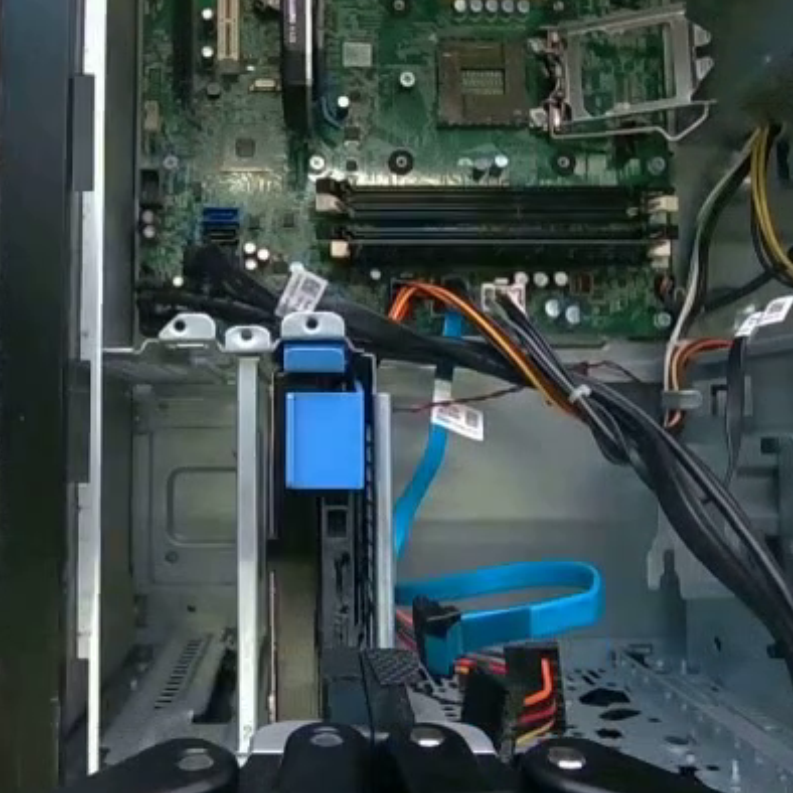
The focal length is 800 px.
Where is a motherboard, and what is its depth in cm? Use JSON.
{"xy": [371, 57], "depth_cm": 37.0}
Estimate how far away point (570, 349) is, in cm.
37.2
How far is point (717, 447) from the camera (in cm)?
30.8
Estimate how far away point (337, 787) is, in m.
0.101
